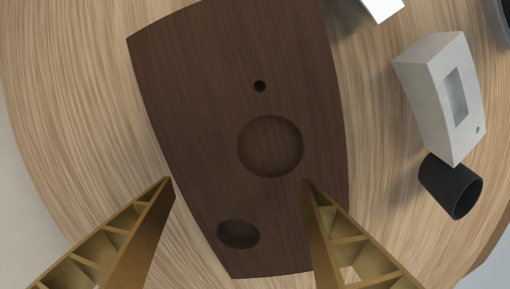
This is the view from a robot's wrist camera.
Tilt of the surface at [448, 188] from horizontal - 90°
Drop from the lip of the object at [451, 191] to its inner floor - 46 mm
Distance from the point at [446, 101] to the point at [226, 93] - 124 mm
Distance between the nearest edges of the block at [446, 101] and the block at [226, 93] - 49 mm
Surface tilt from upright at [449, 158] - 1°
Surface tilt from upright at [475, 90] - 90°
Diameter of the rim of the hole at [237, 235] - 32 mm
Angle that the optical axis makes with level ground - 68°
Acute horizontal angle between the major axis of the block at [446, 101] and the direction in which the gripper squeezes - 51°
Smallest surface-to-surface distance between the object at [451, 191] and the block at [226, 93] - 75 mm
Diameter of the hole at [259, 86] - 6 mm
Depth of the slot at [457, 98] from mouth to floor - 9 mm
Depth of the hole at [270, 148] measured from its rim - 6 mm
